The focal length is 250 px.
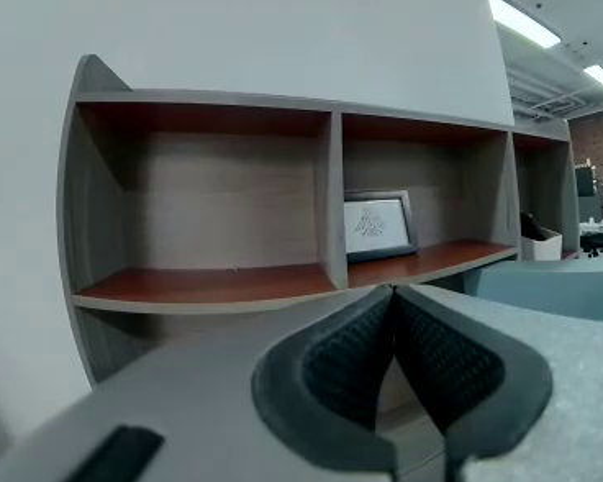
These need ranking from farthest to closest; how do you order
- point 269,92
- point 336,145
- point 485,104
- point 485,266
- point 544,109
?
point 544,109, point 485,104, point 269,92, point 485,266, point 336,145

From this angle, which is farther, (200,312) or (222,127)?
(222,127)

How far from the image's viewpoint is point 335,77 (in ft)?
1.20

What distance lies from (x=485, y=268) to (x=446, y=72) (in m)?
0.42

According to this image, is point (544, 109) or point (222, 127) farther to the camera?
point (544, 109)

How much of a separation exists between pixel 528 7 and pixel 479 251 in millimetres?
2611

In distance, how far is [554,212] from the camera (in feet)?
1.26

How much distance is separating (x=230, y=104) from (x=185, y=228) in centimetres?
20.3

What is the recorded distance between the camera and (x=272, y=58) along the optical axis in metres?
0.35

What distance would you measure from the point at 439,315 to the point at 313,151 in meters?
0.34

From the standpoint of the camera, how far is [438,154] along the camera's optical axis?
15.94 inches

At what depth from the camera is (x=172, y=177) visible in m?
0.36

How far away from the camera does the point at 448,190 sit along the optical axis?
0.42m

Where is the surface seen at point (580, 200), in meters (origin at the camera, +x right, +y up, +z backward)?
(2.382, 0.166, -1.269)

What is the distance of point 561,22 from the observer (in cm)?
84.6

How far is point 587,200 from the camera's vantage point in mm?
1210

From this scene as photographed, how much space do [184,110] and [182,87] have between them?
0.439 feet

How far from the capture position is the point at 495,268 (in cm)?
29.9

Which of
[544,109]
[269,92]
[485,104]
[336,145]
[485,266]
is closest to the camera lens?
[336,145]

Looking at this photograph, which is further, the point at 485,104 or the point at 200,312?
the point at 485,104

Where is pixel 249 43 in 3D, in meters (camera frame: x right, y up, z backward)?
(-0.109, 0.313, -0.340)

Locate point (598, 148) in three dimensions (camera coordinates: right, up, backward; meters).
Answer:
(5.267, 1.294, -2.145)

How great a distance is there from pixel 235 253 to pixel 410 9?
61.0cm
